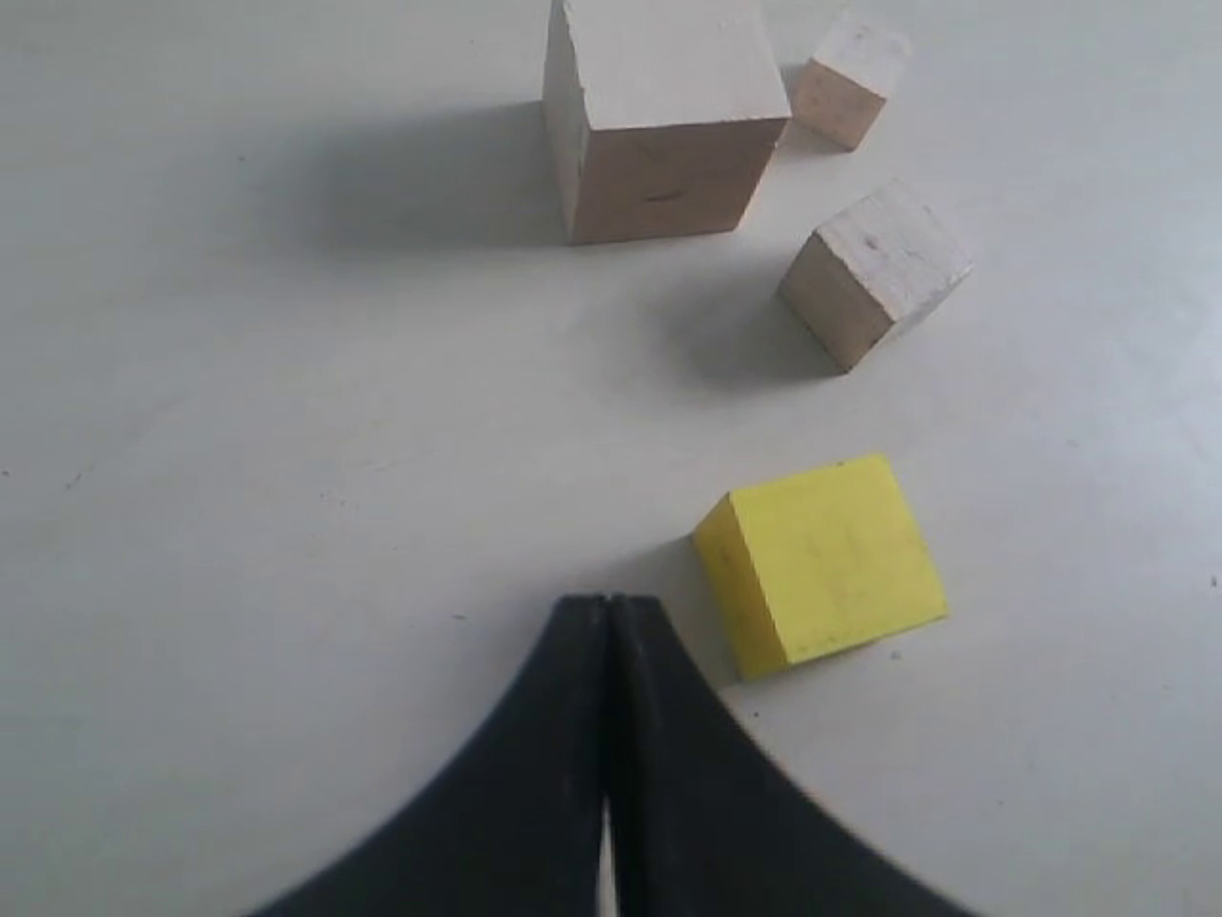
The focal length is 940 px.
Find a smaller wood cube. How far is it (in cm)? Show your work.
Pixel: (875, 268)
Endpoints: (806, 323), (937, 218)
Span in pixels = sqrt((937 - 806)^2 + (323 - 218)^2) = 168 px
Actual span: about 6.6 cm
Distance = focal length * actual span / span in pixels = 940 * 6.6 / 168 = 36.9 cm
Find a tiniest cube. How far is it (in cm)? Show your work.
Pixel: (850, 77)
Endpoints: (811, 57), (887, 101)
Span in pixels = sqrt((887 - 811)^2 + (101 - 57)^2) = 88 px
Actual span: about 3.9 cm
Distance = focal length * actual span / span in pixels = 940 * 3.9 / 88 = 41.7 cm
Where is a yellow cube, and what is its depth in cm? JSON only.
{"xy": [823, 562], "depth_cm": 30.5}
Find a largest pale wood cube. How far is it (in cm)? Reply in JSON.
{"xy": [659, 117], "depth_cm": 34.5}
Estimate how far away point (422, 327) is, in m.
0.392
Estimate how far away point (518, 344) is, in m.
0.395
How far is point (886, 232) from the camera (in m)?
0.373
